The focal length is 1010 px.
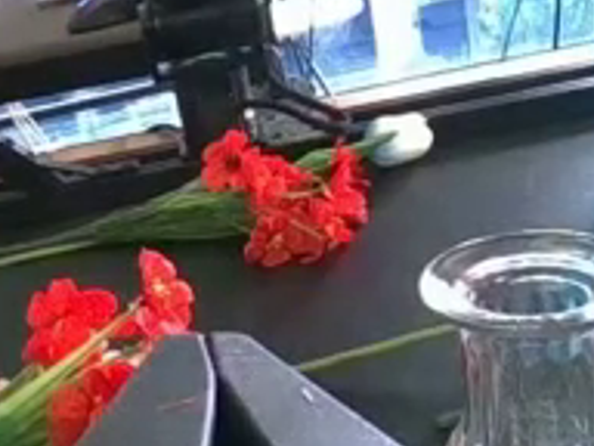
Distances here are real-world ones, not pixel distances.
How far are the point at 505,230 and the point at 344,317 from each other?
0.127m

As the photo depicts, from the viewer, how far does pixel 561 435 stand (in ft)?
0.754

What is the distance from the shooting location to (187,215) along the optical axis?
2.156ft

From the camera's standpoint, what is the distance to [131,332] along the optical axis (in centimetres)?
39.2

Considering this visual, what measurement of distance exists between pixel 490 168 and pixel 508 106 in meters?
0.097

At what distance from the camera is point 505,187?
0.675 meters

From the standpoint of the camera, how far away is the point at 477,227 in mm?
624

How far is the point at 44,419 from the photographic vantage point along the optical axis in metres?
0.376

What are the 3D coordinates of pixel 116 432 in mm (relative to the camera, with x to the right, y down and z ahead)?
(-15, 17, 79)

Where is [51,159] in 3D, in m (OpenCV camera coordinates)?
(-0.198, -0.051, 0.787)

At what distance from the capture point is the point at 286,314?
0.555 metres

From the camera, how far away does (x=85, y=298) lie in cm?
46.7

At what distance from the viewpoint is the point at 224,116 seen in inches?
29.58

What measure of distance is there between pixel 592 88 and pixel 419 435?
43.8 centimetres

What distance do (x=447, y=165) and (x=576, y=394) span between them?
1.676ft

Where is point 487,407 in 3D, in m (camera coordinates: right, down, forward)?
(0.041, 0.041, 0.235)
